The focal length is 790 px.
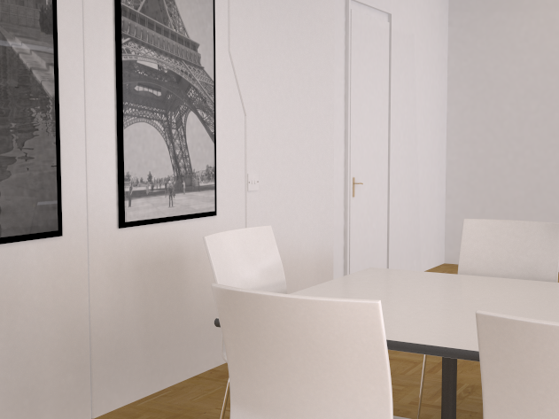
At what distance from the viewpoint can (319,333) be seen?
6.18 feet

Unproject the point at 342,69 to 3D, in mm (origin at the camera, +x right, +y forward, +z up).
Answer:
(495, 6145, 1098)

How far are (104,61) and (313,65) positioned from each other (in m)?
2.01

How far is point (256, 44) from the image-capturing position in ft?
15.7

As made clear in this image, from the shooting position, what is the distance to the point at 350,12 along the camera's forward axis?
20.2ft

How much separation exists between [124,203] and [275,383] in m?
2.04

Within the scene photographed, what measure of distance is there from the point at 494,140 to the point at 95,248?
5389mm

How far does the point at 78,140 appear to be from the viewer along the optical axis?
11.8 feet

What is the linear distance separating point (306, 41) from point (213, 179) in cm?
142

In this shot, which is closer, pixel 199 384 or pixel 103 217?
pixel 103 217

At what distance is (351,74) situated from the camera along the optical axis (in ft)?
20.5

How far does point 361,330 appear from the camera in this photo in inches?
72.3

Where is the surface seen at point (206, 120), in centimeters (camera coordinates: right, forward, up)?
(-40, 437, 49)

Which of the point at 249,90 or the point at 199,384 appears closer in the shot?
the point at 199,384

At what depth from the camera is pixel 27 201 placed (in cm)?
335

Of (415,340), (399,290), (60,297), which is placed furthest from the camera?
(60,297)

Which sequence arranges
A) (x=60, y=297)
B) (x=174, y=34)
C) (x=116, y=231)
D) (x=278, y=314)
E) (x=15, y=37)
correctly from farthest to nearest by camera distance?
(x=174, y=34), (x=116, y=231), (x=60, y=297), (x=15, y=37), (x=278, y=314)

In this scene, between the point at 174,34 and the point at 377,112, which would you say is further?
the point at 377,112

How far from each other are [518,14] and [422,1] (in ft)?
3.55

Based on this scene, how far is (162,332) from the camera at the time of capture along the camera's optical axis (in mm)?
4153

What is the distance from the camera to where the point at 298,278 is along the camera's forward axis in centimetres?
535

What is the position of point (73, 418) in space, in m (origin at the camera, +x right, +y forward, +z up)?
(-0.93, 3.64, -0.95)

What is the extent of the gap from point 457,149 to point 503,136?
51 cm
